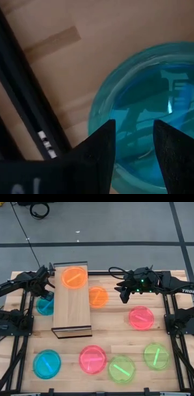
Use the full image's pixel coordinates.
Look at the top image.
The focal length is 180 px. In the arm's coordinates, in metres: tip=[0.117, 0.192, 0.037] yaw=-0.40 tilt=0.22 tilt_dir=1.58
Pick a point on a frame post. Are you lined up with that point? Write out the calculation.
Frame post: at (6, 85)
Spot straight below the gripper: (138, 110)
Error right in the picture ≈ -0.110 m
Error up in the picture ≈ 0.025 m
Picture right, in the arm's axes = (cos(yaw), sin(yaw)) = (cos(-0.40), sin(-0.40)) = (0.921, -0.389)
Picture up, in the arm's axes = (-sin(yaw), cos(yaw)) = (0.389, 0.921)
Move = error right × picture right + error up × picture up = -0.110 × (0.921, -0.389) + 0.025 × (0.389, 0.921) = (-0.092, 0.066) m
Goal = tip + move = (0.117, 0.192) + (-0.092, 0.066) = (0.025, 0.258) m
Length of the move = √((-0.092)² + 0.066²) = 0.113 m
Lined up (within 0.02 m)? 0.113 ≥ 0.02, so no
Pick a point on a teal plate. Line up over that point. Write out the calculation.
Teal plate: at (182, 108)
Spot straight below the gripper: (138, 110)
Error right in the picture ≈ 0.040 m
Error up in the picture ≈ 0.003 m
Picture right, in the arm's axes = (cos(yaw), sin(yaw)) = (cos(-0.40), sin(-0.40)) = (0.921, -0.389)
Picture up, in the arm's axes = (-sin(yaw), cos(yaw)) = (0.389, 0.921)
Move = error right × picture right + error up × picture up = 0.040 × (0.921, -0.389) + 0.003 × (0.389, 0.921) = (0.038, -0.013) m
Goal = tip + move = (0.117, 0.192) + (0.038, -0.013) = (0.155, 0.179) m
Length of the move = √(0.038² + (-0.013)²) = 0.040 m
Lined up to begin with (within 0.02 m)? 0.040 ≥ 0.02, so no
